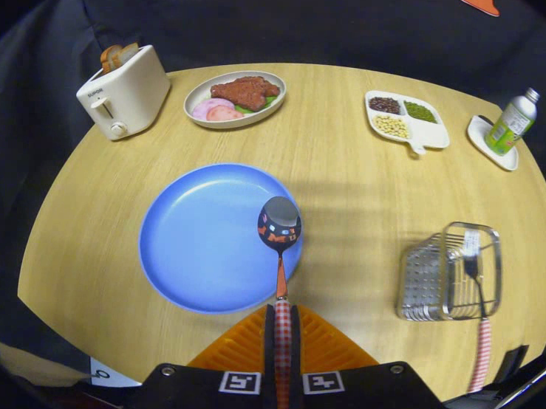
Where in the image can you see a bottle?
(511, 122)

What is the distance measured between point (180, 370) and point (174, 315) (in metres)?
0.200

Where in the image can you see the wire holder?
[451,275]

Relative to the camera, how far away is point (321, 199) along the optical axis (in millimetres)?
296

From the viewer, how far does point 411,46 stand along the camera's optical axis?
414 mm

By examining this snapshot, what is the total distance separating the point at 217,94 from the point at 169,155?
0.555ft

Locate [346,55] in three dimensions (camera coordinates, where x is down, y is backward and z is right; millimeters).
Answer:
(-458, -507, 190)

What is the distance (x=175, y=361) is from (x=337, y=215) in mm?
276

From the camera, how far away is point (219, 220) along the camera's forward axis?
289 millimetres

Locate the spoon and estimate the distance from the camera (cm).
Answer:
(281, 231), 18.3 cm

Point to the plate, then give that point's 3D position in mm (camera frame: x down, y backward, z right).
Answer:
(203,238), at (46, -278, -83)

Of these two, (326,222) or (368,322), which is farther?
(326,222)

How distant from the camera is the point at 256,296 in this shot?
0.748 ft

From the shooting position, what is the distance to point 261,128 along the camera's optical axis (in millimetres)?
383

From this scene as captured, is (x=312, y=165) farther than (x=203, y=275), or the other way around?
(x=312, y=165)

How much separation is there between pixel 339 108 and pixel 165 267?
40.2cm

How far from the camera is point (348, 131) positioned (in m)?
0.360

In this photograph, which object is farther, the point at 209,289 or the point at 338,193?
the point at 338,193

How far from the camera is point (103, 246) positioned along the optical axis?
29.0 centimetres

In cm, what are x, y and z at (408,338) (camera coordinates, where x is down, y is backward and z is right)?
(16.1, -18.7, 14.1)

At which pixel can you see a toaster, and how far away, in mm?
(123, 94), 316 mm

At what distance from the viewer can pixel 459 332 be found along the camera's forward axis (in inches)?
6.86

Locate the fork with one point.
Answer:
[484,339]
